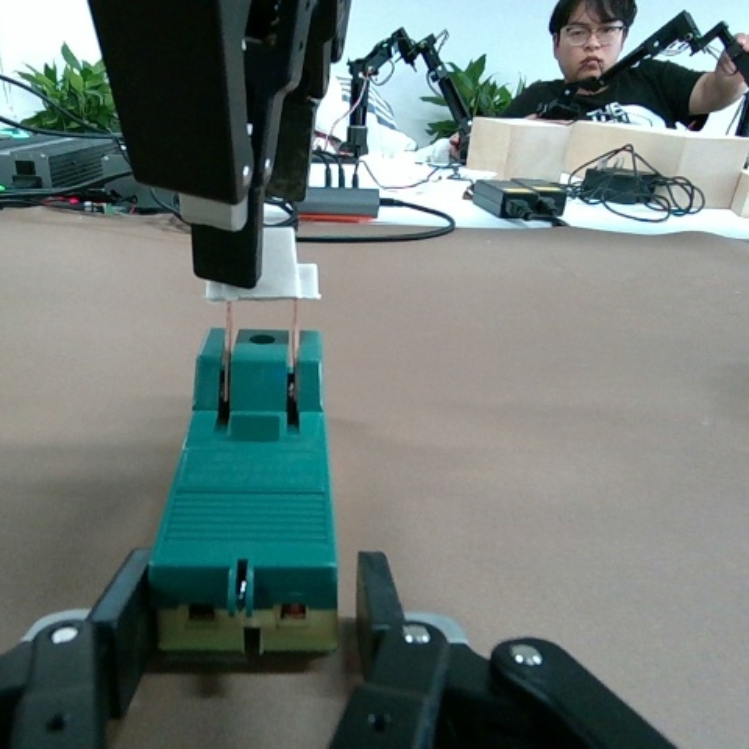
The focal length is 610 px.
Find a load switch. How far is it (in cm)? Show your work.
Position in the image: (250, 500)
Edges: (169, 492), (331, 492)
Apparent size = 331 − 169 = 162 px
True size ≈ 4.2 cm
Distance = focal length × true size ÷ apparent size = 610 × 4.2 ÷ 162 = 15.8 cm
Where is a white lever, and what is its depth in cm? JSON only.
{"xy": [286, 278], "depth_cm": 19.7}
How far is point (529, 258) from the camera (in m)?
0.518
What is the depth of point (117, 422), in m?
0.249
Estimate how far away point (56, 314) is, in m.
0.361
